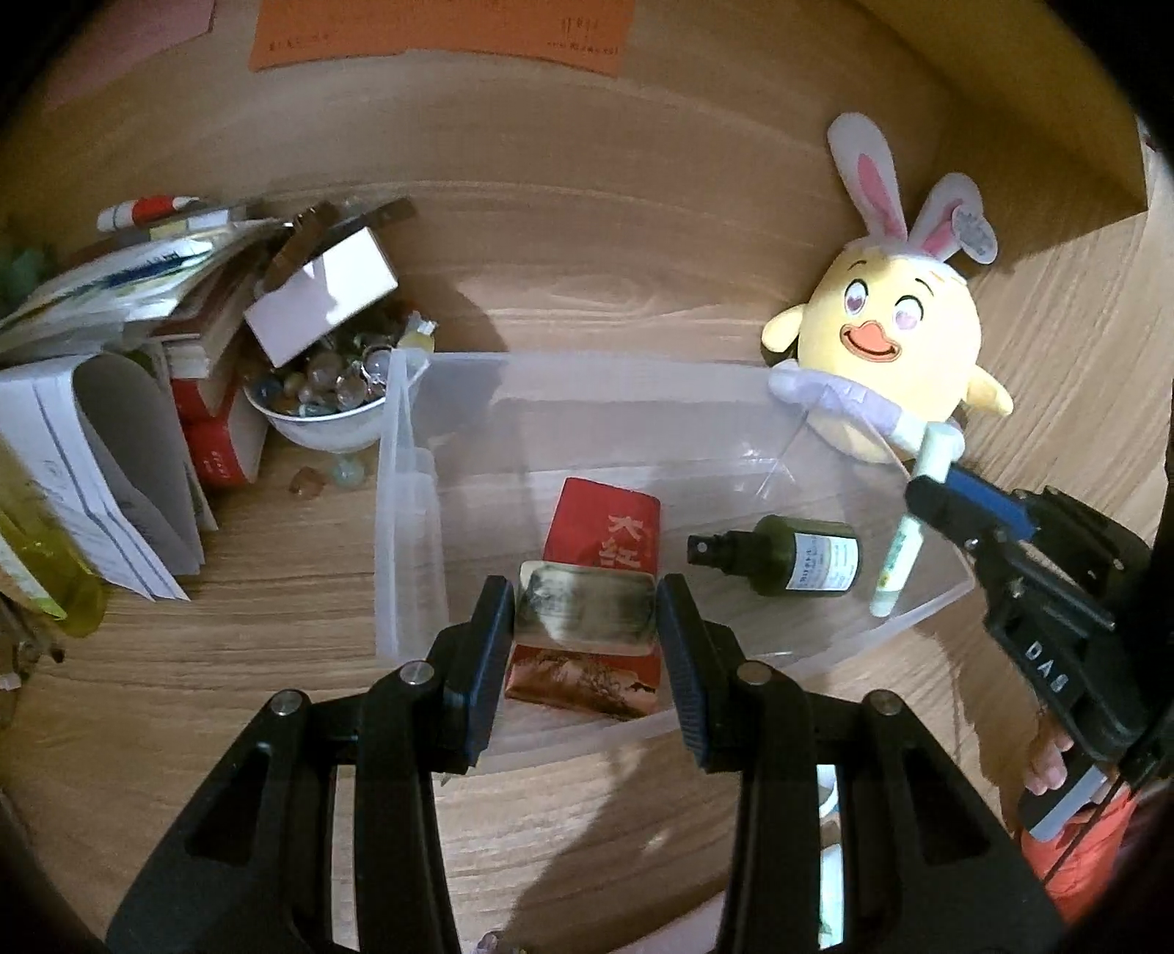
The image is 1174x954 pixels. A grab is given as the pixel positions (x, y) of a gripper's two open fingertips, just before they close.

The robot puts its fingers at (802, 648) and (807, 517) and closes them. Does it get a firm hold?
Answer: Yes

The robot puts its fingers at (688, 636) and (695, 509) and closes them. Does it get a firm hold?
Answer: No

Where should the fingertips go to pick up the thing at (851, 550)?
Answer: [[753, 517], [781, 632]]

